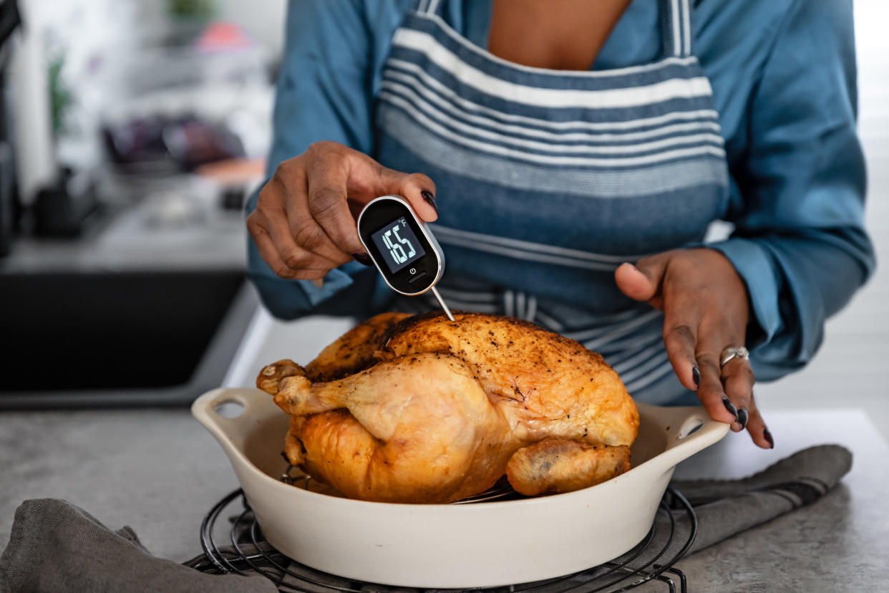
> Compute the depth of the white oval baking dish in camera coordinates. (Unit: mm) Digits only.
816
